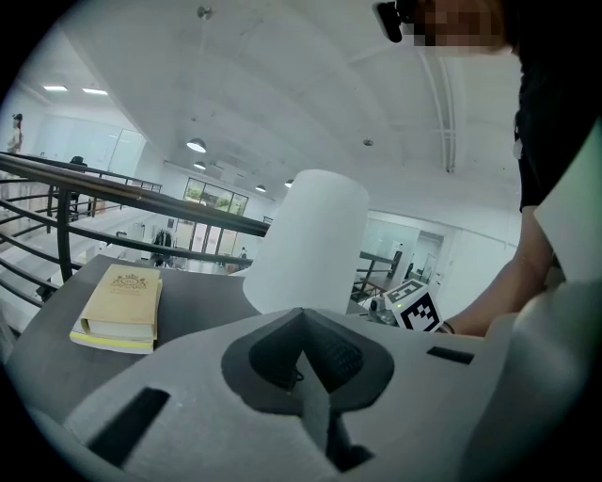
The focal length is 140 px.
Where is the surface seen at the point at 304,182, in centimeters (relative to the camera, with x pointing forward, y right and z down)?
(17.3, 0.4, -7.2)

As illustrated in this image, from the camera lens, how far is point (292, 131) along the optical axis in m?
3.494

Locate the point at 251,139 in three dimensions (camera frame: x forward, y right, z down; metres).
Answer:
(4.125, -1.685, -3.370)

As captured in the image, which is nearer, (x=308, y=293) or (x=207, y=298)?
(x=308, y=293)

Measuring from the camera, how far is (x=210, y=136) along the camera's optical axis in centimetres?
388.9

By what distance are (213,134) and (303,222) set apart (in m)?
5.876

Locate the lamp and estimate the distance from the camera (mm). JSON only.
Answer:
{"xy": [310, 246], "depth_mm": 154}

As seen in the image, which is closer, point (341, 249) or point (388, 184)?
point (341, 249)

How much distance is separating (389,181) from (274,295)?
445.4 cm

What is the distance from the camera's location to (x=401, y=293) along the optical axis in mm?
182

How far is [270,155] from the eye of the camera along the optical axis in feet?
16.207

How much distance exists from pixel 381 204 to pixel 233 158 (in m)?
6.062

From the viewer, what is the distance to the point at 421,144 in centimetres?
225.5

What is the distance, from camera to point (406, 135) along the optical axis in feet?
7.385

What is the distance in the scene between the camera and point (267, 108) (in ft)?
9.056

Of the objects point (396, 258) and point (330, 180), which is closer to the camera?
point (330, 180)

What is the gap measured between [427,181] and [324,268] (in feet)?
14.230

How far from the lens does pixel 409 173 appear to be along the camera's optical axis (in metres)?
3.063
